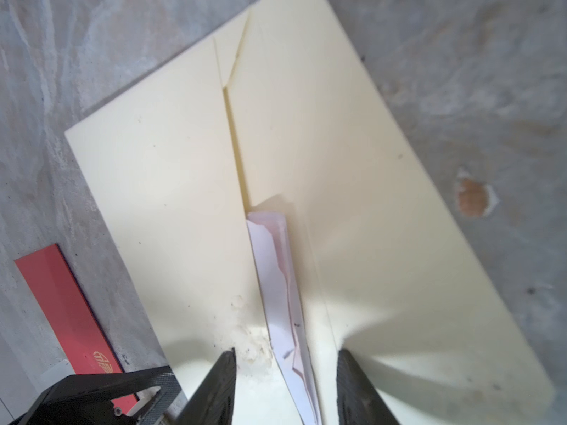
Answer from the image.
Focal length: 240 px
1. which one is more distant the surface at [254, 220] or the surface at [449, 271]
surface at [254, 220]
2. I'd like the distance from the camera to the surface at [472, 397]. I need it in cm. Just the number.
7.4
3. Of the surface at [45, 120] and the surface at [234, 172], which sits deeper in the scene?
surface at [45, 120]
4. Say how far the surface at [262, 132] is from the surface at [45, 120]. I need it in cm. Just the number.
14.9
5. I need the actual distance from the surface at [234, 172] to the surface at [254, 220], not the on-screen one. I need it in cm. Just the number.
1.8
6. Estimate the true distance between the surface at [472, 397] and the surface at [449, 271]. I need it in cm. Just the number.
4.3
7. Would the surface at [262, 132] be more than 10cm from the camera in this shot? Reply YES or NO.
NO
